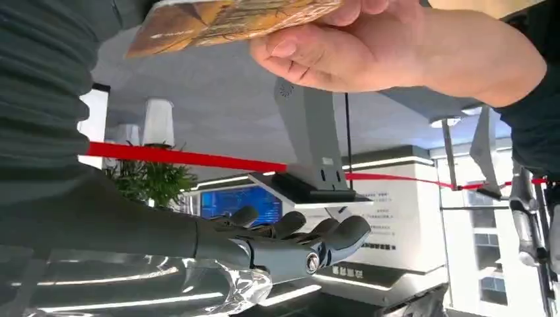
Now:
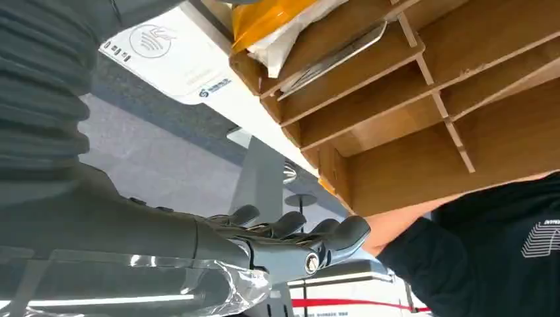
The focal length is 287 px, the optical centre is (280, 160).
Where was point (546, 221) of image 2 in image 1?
out of view
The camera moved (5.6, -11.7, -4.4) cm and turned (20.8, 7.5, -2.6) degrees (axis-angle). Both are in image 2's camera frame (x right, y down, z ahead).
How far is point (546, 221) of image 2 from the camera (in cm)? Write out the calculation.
In image 1: out of view, so can't triangulate
Estimated depth ≈ 62.6 cm
